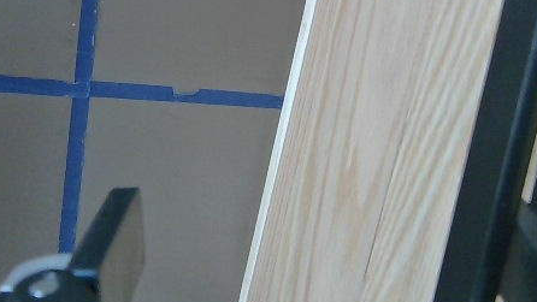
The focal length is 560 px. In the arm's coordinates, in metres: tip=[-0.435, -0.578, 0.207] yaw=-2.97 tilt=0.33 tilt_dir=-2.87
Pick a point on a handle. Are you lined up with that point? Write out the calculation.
Handle: pixel (511, 107)
Spot straight below the gripper: (186, 77)
Offset right in the image ≈ 0.031 m
Offset up in the image ≈ 0.034 m, after correcting for the viewing angle (in raw pixels, the point is below the landing spot)
Image right, in the arm's axes = (cos(yaw), sin(yaw)) = (cos(-2.97), sin(-2.97)) = (-0.985, -0.171)
Image up, in the arm's axes = (-sin(yaw), cos(yaw)) = (0.171, -0.985)
Move = offset right · image right + offset up · image up = 0.031 · (-0.985, -0.171) + 0.034 · (0.171, -0.985) = (-0.025, -0.039) m
Target = tip + move = (-0.435, -0.578) + (-0.025, -0.039) = (-0.460, -0.617) m
Length of the move = √((-0.025)² + (-0.039)²) = 0.046 m
Lined up (within 0.02 m)? 0.046 ≥ 0.02, so no
